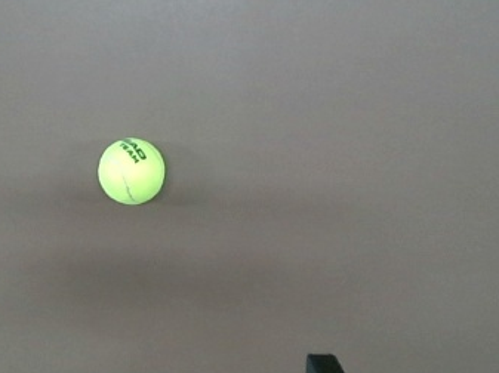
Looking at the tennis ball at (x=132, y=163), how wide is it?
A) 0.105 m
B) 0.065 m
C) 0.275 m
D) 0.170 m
B
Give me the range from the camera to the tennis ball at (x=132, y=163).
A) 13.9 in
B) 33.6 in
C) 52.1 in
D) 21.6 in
D
